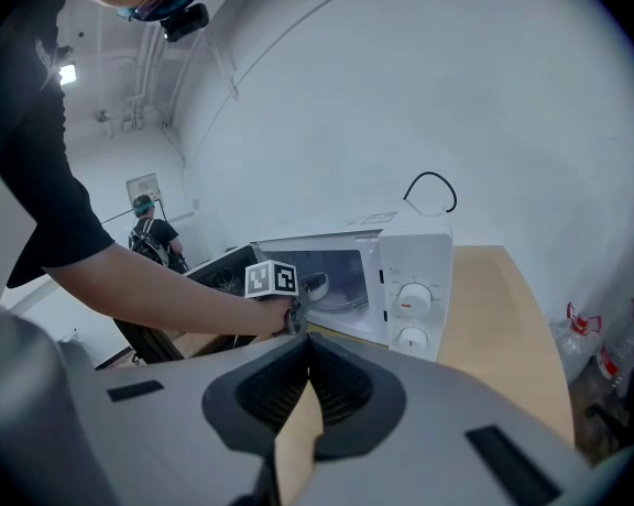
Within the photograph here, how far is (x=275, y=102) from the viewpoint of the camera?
732mm

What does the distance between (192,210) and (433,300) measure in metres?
2.742

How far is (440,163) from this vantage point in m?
0.483

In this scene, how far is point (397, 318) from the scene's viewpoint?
20.5 centimetres

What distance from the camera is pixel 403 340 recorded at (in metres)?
0.198

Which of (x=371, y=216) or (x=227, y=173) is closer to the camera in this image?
(x=371, y=216)

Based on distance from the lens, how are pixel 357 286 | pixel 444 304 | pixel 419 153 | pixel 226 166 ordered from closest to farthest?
pixel 444 304
pixel 357 286
pixel 419 153
pixel 226 166

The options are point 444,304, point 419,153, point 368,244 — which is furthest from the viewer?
point 419,153

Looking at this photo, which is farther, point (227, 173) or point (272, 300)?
point (227, 173)

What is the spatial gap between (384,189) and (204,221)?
2.240m

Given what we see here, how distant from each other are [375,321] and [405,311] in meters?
0.110

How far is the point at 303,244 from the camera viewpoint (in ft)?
0.999

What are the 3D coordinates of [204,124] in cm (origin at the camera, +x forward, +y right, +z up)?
(119.7, -111.4, 127.5)

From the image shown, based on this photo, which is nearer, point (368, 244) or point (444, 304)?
point (444, 304)

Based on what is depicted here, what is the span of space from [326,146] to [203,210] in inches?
75.30

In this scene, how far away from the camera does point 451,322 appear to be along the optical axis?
0.283 m

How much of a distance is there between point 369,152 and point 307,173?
340 millimetres

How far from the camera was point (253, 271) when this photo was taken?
0.994 ft

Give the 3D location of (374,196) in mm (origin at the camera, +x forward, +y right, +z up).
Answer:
(684, 253, 247)

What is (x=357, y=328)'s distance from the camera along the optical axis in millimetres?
311

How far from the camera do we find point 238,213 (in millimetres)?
1381

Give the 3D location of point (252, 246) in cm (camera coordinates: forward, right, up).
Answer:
(40.0, -16.2, 1.5)

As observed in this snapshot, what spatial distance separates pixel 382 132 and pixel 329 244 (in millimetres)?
594
